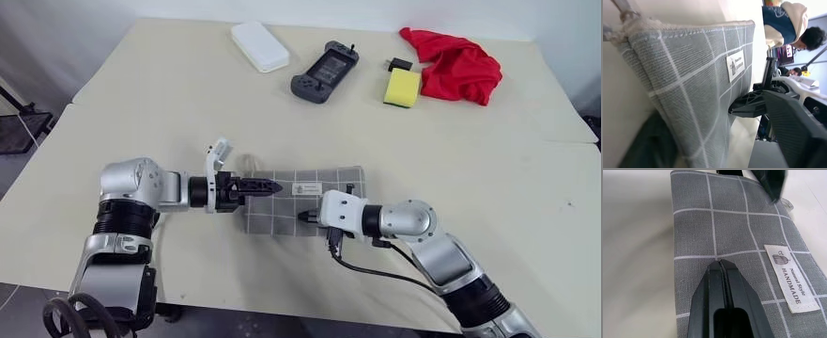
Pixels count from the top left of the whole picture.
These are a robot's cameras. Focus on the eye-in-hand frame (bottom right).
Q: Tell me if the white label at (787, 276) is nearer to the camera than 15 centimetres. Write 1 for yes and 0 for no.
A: 1
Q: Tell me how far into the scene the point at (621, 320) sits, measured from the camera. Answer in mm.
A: 89 millimetres
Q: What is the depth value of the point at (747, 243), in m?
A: 0.115 metres
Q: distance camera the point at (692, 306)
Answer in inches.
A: 2.5 inches
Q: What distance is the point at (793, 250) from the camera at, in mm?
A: 122 millimetres
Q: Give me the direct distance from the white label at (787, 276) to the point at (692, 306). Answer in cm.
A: 7.8 centimetres
